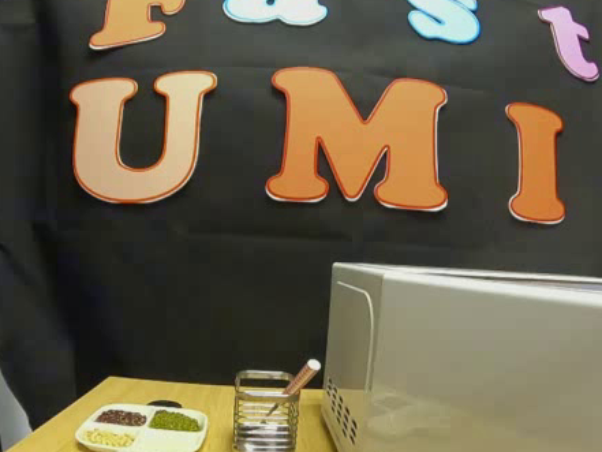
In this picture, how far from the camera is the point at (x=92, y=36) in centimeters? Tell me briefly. Somewhere near 84.6 cm.
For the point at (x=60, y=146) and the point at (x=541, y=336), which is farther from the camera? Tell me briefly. Probably the point at (x=60, y=146).
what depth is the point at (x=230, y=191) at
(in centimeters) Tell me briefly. Estimated at 83.2 cm.
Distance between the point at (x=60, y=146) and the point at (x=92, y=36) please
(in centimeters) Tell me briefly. Just about 31.5 cm.
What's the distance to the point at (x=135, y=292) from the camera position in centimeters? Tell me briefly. Roughly 81.5 cm from the viewpoint.
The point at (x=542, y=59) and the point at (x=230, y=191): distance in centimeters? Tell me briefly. About 87.9 cm.
